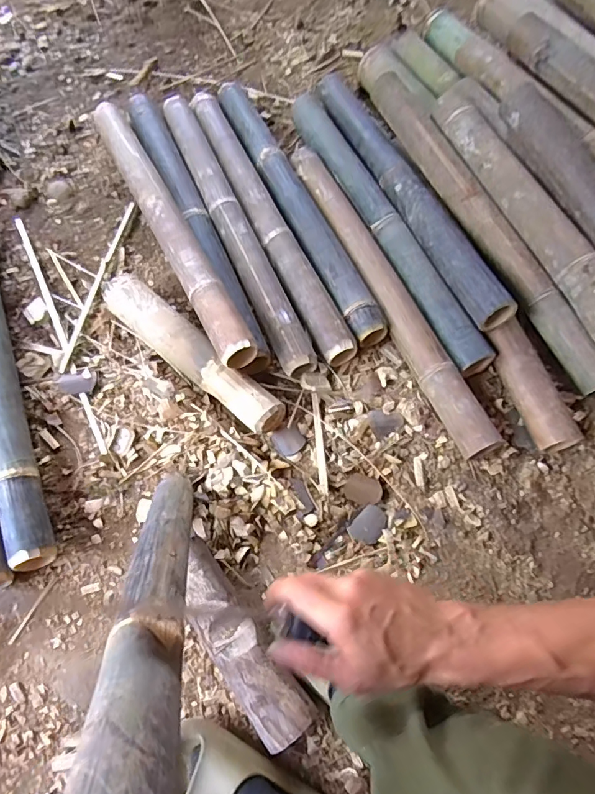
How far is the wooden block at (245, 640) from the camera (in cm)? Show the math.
Opposite edges: (188, 560), (303, 735)
Physical size ≈ 27.6 cm
Apparent size = sqrt((303 - 188)^2 + (735 - 560)^2) = 209 px
Focal length ≈ 450 px
Depth = focal length * physical size / apparent size = 450 * 27.6 / 209 = 59.4 cm
